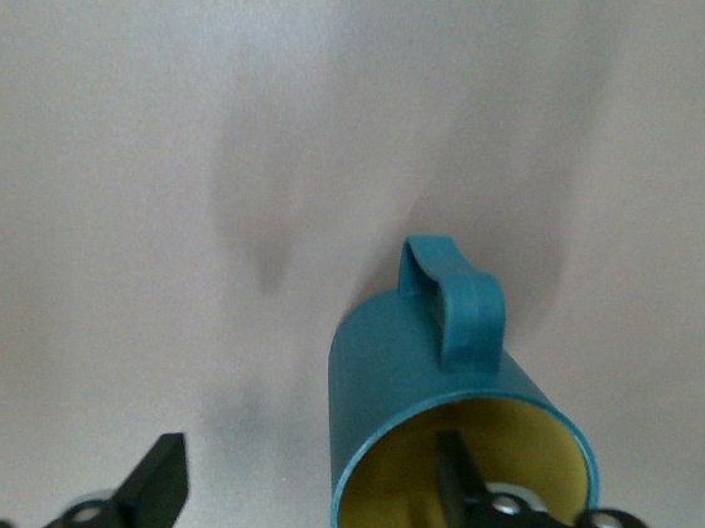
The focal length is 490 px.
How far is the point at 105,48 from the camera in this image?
7.19 inches

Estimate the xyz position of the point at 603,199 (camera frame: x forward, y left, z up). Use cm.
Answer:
(21.1, -10.8, 2.8)

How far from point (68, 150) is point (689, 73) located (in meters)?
0.252

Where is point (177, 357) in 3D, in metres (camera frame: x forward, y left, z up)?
(0.219, 0.079, -0.042)

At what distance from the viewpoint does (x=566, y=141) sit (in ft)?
0.667

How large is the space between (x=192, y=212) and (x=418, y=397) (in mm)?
122

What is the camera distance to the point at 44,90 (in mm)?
186

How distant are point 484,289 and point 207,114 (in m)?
0.127

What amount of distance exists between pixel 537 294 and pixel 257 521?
181mm

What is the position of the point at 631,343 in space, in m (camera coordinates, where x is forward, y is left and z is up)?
(0.232, -0.132, -0.038)

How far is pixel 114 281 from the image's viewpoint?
209 mm

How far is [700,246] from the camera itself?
0.719 feet

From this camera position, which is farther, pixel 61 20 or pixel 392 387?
pixel 61 20

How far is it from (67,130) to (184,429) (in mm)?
142

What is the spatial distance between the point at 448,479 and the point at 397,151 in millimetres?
125

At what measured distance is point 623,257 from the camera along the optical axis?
22.0 cm

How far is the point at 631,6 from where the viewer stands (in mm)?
189

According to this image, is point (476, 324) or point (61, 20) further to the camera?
point (61, 20)

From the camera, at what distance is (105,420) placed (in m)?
0.227

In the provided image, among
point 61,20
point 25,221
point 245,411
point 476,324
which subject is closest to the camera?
point 476,324

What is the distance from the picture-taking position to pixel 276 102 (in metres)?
0.192

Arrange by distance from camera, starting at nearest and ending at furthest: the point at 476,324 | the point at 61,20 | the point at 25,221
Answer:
the point at 476,324 → the point at 61,20 → the point at 25,221

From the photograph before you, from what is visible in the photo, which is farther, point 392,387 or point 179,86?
point 179,86
